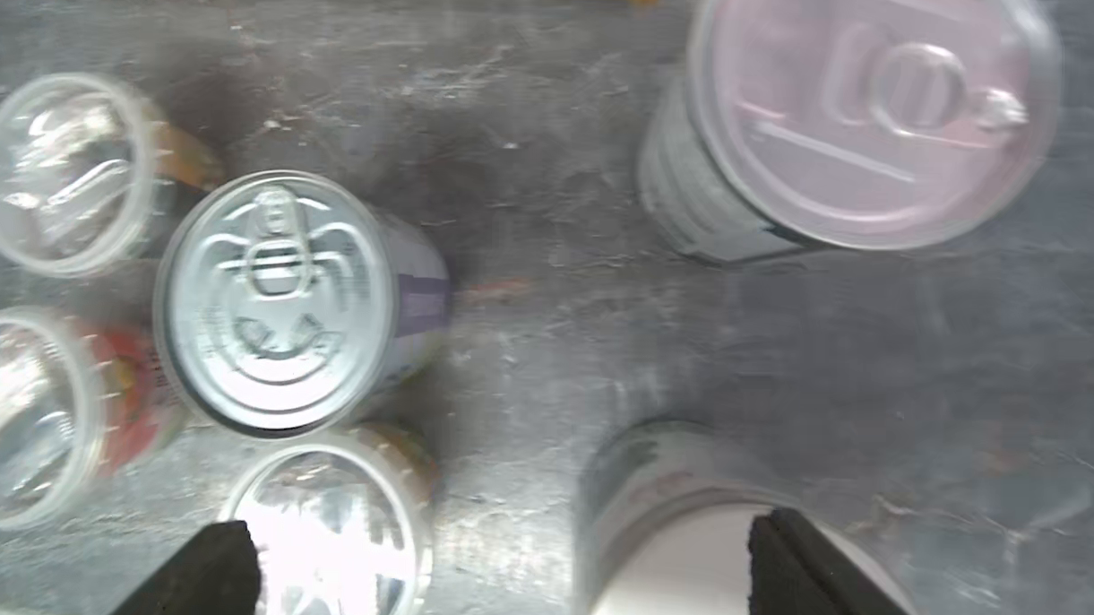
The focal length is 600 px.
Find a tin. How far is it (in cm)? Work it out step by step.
Position in the image: (301, 288)
Endpoints: (217, 191), (365, 402)
Span in pixels = √((365 − 217)² + (402 − 191)²) = 258 px
Real span ≈ 7.7 cm
Distance from the camera = focal length × real span ÷ span in pixels = 600 × 7.7 ÷ 258 = 17.9 cm
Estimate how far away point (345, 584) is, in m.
0.189
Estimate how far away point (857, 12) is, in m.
0.138
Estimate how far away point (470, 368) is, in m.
0.255
